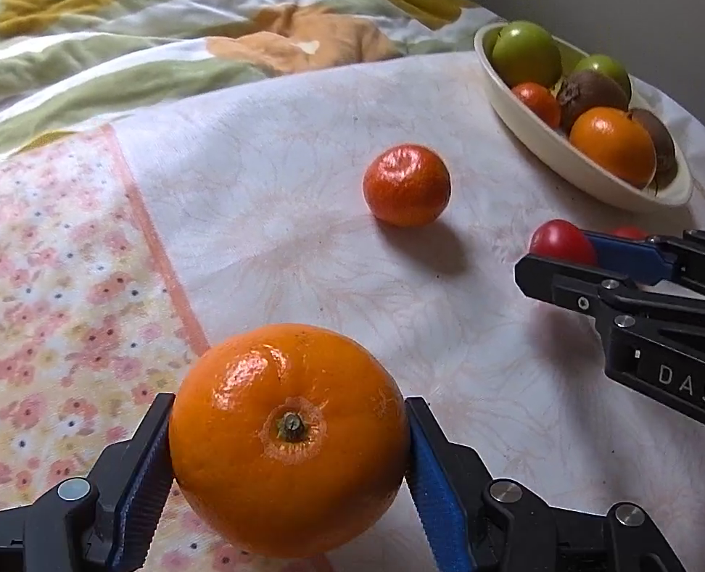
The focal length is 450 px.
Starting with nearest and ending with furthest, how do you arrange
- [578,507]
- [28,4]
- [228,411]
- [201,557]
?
1. [228,411]
2. [201,557]
3. [578,507]
4. [28,4]

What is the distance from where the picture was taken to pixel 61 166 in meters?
0.181

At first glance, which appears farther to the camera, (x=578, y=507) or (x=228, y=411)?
(x=578, y=507)

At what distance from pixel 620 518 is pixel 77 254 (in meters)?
0.200

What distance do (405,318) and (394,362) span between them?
0.020 m

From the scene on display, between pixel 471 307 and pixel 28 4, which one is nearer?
pixel 471 307

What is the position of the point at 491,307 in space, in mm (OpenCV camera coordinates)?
(63, 9, 196)

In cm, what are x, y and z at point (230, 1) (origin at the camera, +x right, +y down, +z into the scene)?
(-17.8, -45.4, 58.3)

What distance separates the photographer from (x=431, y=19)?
720mm

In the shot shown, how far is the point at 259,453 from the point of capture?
7.8 cm

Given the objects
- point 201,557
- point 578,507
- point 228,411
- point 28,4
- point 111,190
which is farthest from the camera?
point 28,4

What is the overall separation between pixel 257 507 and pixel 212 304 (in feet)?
0.338

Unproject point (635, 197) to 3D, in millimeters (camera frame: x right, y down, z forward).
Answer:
(171, -52, 225)

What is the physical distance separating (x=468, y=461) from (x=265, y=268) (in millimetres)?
118

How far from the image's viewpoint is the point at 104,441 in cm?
12.8

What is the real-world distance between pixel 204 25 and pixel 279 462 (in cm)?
68.1

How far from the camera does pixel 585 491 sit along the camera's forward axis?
0.524ft

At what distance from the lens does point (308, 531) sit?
7.8cm

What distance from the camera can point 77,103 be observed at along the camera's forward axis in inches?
17.19

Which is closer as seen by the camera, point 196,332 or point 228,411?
point 228,411

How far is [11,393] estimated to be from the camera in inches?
4.94

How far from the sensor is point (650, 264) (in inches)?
6.36

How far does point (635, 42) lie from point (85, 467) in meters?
1.060
